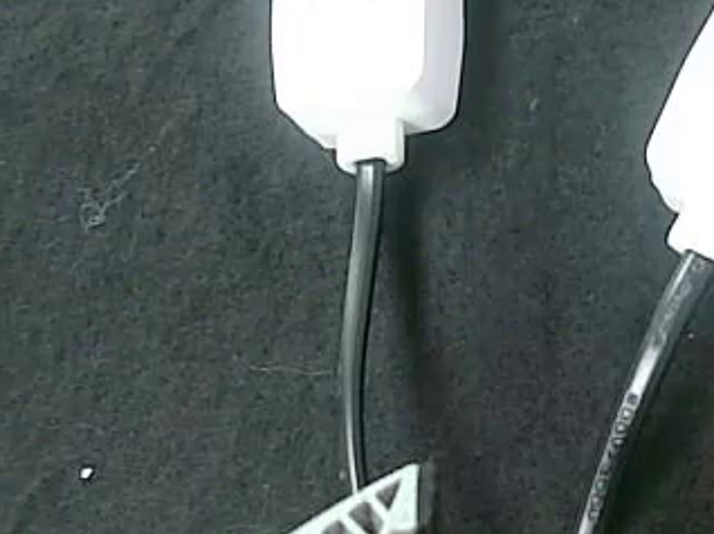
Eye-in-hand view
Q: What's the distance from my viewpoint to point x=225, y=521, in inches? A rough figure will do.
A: Point x=225, y=521 sits about 7 in away.
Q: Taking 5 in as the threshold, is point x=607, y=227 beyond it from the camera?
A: yep
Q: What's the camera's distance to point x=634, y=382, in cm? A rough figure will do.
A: About 14 cm.
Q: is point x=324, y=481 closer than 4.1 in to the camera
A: nope
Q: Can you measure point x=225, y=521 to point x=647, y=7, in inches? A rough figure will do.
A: Roughly 4 in in a straight line.
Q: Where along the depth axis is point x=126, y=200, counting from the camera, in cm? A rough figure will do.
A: 20 cm.
